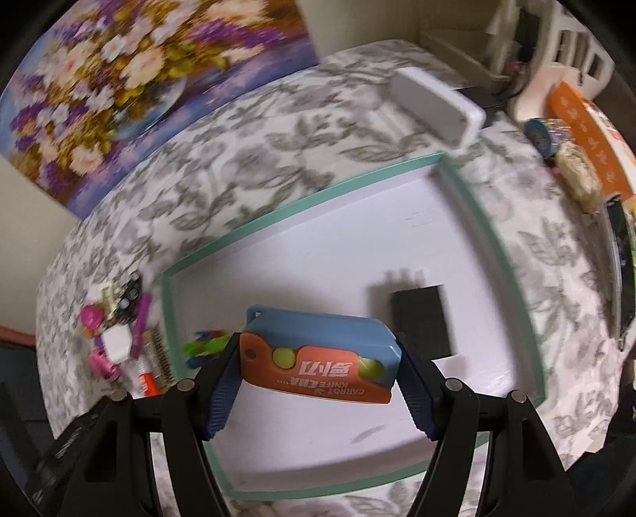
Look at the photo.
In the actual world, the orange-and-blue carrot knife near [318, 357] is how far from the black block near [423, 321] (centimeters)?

Close to 8.9 cm.

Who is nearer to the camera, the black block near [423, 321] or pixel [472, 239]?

Going with the black block near [423, 321].

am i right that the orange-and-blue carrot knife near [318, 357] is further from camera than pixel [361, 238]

No

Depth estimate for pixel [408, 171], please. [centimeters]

It's 18.8 cm away.

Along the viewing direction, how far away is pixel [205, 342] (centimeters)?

Close to 17.0 cm.

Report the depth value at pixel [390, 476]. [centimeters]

The depth is 12.8 cm.

